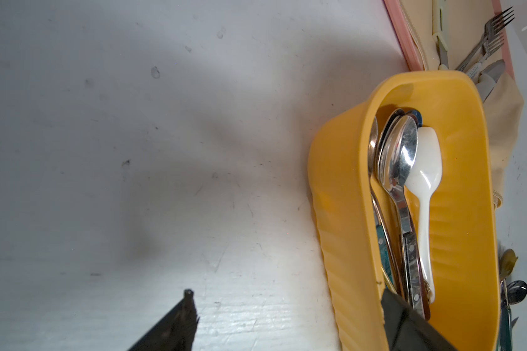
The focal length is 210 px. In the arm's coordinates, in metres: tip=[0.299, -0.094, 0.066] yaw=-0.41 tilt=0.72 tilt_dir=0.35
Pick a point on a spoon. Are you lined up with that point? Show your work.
Spoon: at (423, 179)
Spot straight below the gripper: (244, 264)
Offset right in the image ≈ 0.170 m
Offset up in the image ≈ 0.055 m
Image right, in the arm's axes = (cos(yaw), sin(yaw)) = (cos(-0.41), sin(-0.41)) = (0.917, -0.399)
Image up, in the arm's axes = (-sin(yaw), cos(yaw)) = (0.399, 0.917)
Move = offset right × image right + offset up × image up = 0.170 × (0.917, -0.399) + 0.055 × (0.399, 0.917) = (0.178, -0.017) m
Goal = tip + move = (0.299, -0.094) + (0.178, -0.017) = (0.477, -0.111) m
Distance to move = √(0.178² + (-0.017)²) = 0.179 m
Lined up (within 0.02 m)? 0.179 ≥ 0.02, so no
